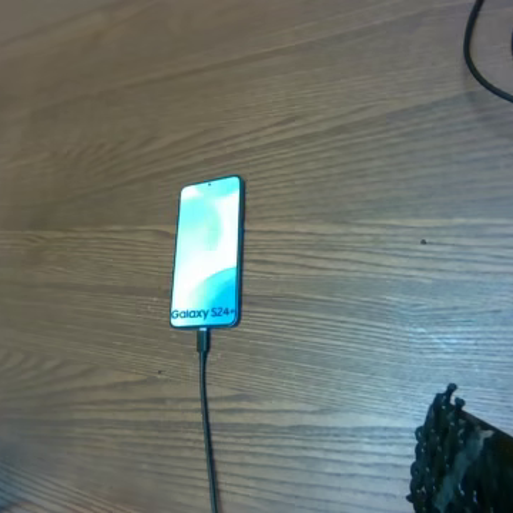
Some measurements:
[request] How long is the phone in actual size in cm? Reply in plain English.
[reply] 15.7 cm or so.
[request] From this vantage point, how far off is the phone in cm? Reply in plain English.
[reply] Roughly 49.0 cm from the viewpoint.
